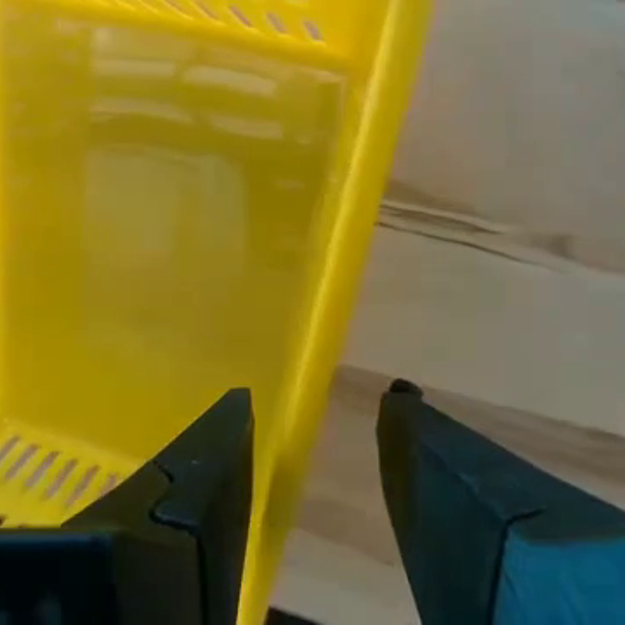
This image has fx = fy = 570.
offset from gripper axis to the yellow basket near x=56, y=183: Left: 66 millimetres; up: 36 millimetres.
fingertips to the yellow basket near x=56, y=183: 94 millimetres.
